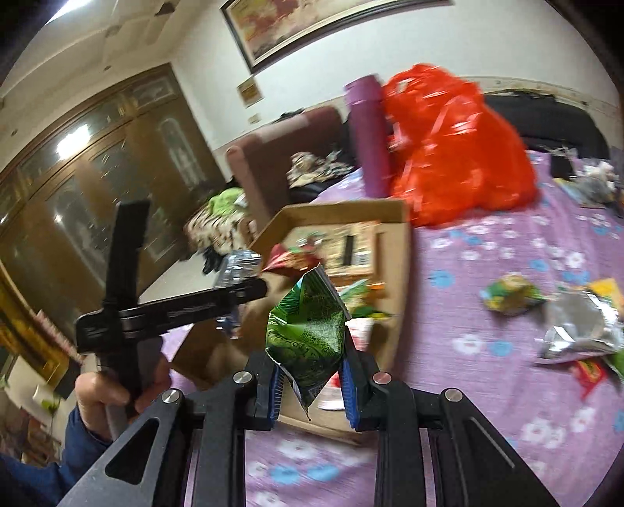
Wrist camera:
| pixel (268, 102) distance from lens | 2.08 m |
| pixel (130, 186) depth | 2.28 m |
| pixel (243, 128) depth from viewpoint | 2.52 m |
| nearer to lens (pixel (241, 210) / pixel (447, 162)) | pixel (447, 162) |
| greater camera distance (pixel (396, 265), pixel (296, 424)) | pixel (396, 265) |
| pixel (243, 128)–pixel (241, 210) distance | 1.49 m |
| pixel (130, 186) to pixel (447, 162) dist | 3.28 m |
